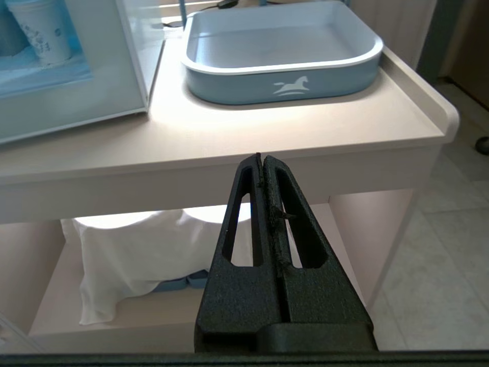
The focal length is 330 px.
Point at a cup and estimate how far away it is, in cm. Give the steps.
Pixel: (28, 16)
Endpoints: (25, 34), (63, 23)
Size in the image = √((63 − 25)² + (34 − 23)²) = 40 px
Physical size ≈ 6.4 cm
Depth = focal length × physical size ÷ size in the image = 330 × 6.4 ÷ 40 = 52.8 cm
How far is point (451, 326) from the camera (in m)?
1.116
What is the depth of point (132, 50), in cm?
45.0
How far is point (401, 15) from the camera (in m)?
0.977
